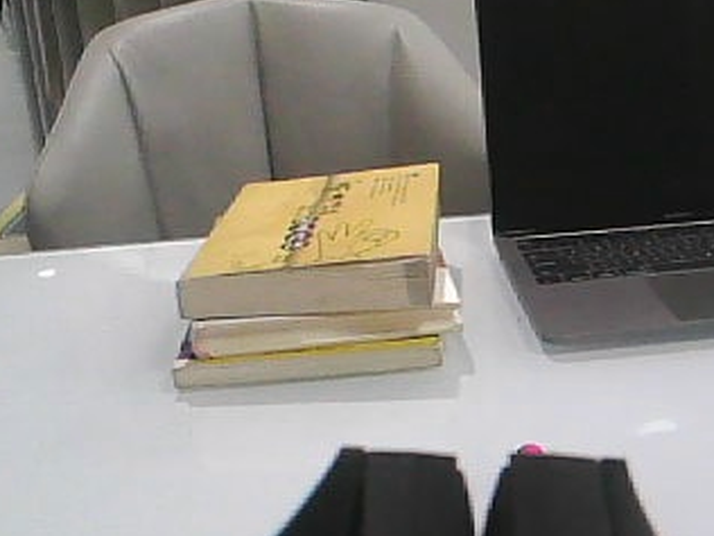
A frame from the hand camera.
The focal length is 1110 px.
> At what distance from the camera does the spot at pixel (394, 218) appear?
approximately 701 mm
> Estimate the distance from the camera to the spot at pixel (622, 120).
approximately 826 mm
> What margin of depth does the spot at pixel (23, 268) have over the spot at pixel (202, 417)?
approximately 265 mm
